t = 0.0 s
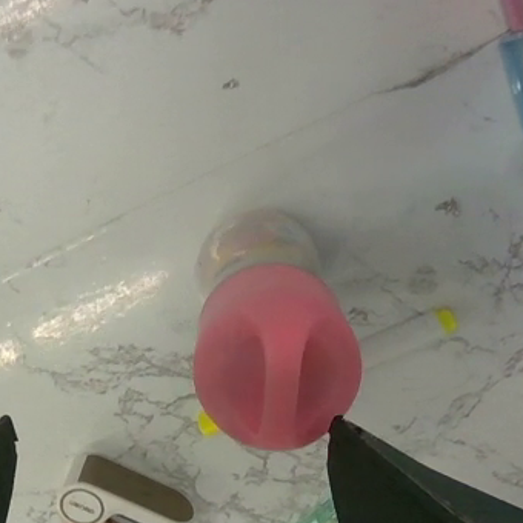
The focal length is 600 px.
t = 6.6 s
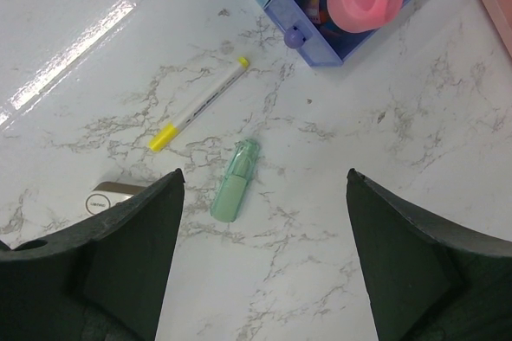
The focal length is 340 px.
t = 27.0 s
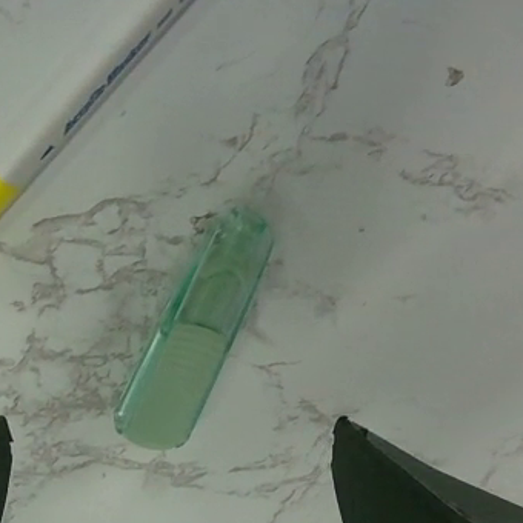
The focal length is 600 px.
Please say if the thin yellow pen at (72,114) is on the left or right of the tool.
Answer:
left
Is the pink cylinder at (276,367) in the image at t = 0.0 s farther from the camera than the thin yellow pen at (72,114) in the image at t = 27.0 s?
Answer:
nope
